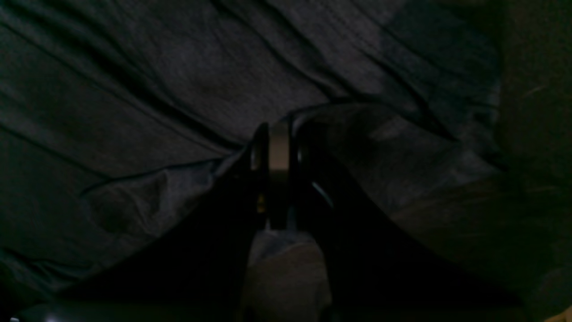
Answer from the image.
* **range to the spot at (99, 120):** 16.2 cm
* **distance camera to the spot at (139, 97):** 14.6 cm
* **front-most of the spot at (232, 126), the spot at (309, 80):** The spot at (309, 80)
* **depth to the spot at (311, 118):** 12.2 cm
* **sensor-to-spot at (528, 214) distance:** 12.2 cm
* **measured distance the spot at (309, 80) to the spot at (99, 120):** 14.3 cm
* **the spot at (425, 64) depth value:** 10.4 cm
